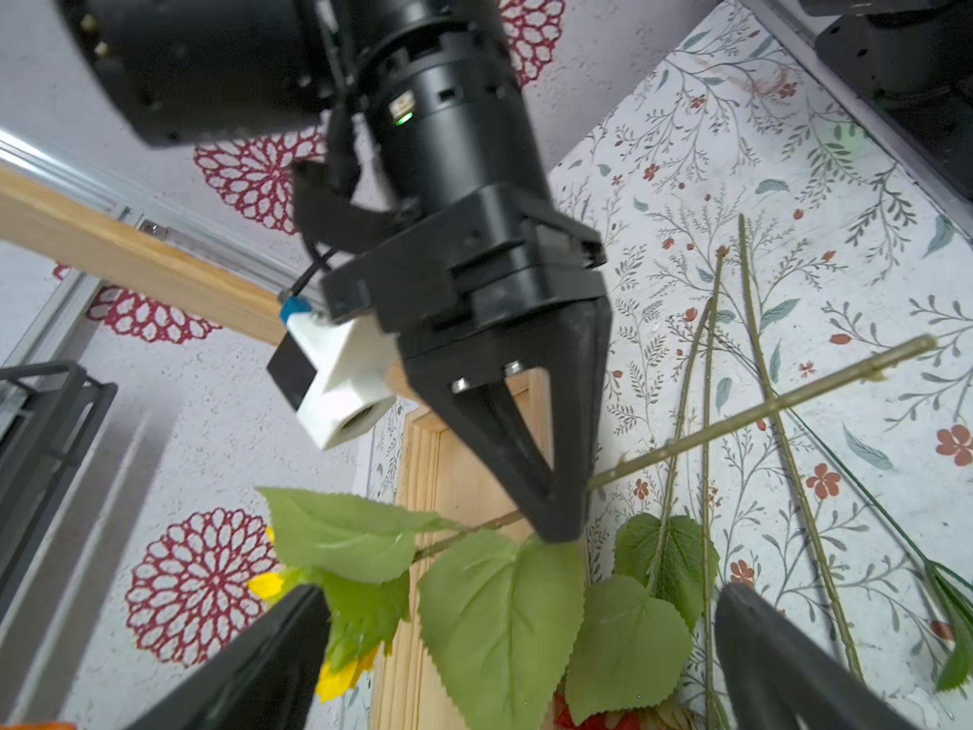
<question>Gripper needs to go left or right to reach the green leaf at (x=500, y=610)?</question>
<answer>Left.</answer>
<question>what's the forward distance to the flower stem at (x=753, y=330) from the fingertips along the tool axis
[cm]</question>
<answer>Roughly 22.8cm.</answer>
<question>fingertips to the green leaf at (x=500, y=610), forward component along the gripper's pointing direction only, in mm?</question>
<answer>Roughly 38mm.</answer>
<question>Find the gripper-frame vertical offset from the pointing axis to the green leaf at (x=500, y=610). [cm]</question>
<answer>Down 5.6cm.</answer>
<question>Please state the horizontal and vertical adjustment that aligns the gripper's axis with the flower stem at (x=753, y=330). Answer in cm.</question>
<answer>Right 16.6cm; down 2.8cm.</answer>
